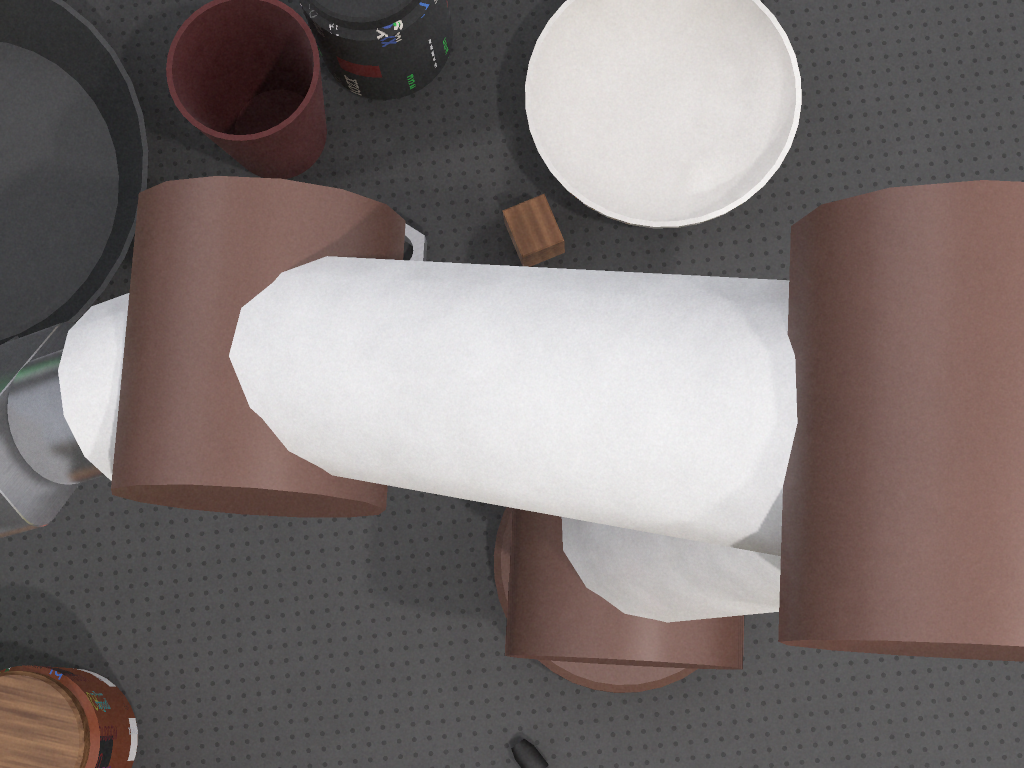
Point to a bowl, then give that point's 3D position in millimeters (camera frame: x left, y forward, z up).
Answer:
(663, 105), at (-87, 1045, 160)

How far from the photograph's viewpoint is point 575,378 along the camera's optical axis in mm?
540

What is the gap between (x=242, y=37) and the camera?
0.992 m

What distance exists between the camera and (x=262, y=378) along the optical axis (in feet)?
2.108

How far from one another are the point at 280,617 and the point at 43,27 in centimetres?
36.6

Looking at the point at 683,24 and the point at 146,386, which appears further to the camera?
the point at 683,24

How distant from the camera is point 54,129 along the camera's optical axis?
1.058 meters

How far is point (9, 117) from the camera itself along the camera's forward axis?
106.0 centimetres

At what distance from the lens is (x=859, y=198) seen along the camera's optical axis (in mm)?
469

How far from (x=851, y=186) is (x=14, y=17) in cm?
49.2

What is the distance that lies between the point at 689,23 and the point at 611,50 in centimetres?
4.7

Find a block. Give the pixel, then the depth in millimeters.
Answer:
[534,231], 1010 millimeters

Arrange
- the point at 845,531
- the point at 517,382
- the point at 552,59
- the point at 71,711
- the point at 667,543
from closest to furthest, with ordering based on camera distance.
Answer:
the point at 845,531 < the point at 517,382 < the point at 667,543 < the point at 71,711 < the point at 552,59

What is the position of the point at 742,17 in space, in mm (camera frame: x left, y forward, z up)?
(-130, 1027, 207)

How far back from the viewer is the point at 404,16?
3.120ft

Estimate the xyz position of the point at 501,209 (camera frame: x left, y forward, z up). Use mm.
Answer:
(6, 1043, 100)

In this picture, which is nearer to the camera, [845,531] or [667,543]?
[845,531]

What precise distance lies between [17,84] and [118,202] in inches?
3.77

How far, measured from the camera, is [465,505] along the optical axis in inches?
39.92
